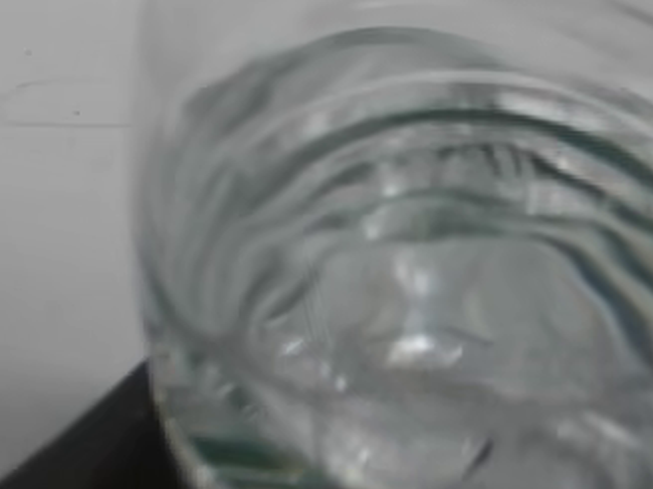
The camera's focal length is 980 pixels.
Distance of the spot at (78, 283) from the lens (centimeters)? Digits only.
21.6
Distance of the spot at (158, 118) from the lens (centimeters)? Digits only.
25.7
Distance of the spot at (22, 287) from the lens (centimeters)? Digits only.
21.6
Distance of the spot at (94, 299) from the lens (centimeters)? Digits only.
21.3
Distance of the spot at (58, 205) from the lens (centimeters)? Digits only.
23.3
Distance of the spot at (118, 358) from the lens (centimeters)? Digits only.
20.2
